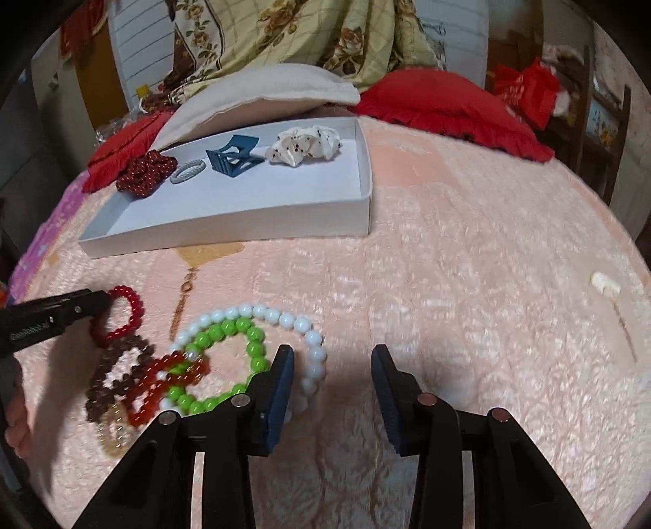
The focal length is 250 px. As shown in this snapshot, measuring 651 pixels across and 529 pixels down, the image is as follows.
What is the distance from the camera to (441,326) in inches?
5.20

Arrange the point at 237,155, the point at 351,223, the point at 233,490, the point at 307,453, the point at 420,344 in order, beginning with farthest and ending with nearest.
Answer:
the point at 237,155, the point at 351,223, the point at 420,344, the point at 307,453, the point at 233,490

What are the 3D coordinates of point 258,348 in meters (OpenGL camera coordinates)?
(-0.037, -0.032, -0.129)

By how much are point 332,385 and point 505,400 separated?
97 mm

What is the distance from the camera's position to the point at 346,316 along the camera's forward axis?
5.59 inches

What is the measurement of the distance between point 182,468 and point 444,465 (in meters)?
0.073

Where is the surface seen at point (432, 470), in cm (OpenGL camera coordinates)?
(2.6, -4.6, -4.7)

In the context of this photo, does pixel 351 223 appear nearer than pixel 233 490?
No

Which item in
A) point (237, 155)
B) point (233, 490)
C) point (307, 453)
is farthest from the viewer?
point (237, 155)

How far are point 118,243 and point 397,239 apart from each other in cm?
26.3

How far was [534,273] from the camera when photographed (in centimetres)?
14.7

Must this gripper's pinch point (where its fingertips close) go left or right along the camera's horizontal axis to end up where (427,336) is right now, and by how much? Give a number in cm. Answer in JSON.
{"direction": "right", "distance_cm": 5.4}

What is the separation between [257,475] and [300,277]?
12.0 centimetres

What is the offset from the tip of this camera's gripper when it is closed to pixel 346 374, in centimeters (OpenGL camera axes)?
(0.8, -0.7, 0.7)

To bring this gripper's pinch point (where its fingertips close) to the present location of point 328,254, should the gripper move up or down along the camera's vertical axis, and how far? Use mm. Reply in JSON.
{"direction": "up", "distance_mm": 60}

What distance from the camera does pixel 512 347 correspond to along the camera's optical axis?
0.118 meters

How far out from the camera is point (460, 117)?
0.296 m

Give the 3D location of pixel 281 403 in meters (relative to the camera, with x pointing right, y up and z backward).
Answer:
(-0.017, -0.042, -0.085)

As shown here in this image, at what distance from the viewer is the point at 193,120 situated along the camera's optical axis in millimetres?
334

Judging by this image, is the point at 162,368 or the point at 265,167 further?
the point at 265,167

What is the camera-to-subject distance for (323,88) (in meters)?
0.299

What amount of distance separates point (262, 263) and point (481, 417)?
0.515 feet

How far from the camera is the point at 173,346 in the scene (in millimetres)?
132

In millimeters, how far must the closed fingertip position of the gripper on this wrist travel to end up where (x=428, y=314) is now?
62

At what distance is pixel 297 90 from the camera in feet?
0.990

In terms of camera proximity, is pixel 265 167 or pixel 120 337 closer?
pixel 120 337

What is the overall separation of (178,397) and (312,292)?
0.102 m
